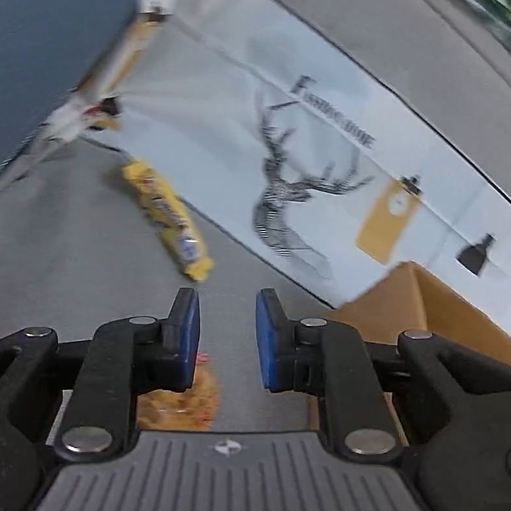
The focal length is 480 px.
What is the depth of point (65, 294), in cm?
32.4
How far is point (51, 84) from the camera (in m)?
0.332
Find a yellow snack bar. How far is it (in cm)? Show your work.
Pixel: (160, 202)
Edge pixels: (136, 161), (205, 277)
Apparent size = sqrt((205 - 136)^2 + (277 - 161)^2) = 135 px
True size: about 12.0 cm
Depth = focal length * true size / apparent size = 480 * 12.0 / 135 = 42.7 cm
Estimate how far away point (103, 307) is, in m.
0.339
